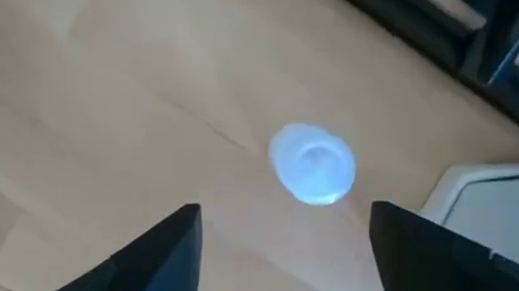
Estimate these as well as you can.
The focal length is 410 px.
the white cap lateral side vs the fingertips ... right
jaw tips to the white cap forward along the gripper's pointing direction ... 12.7 centimeters
